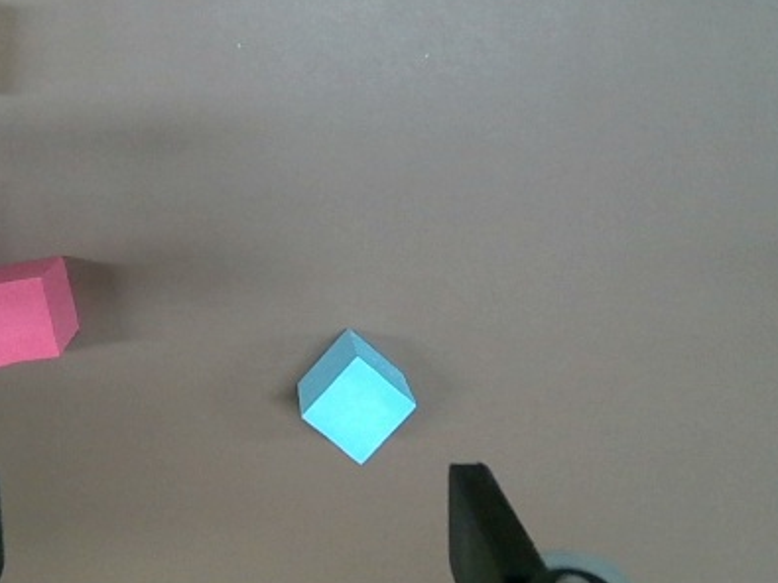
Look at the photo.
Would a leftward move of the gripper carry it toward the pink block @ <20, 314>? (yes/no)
Yes

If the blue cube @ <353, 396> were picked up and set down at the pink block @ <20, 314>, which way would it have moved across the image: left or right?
Left

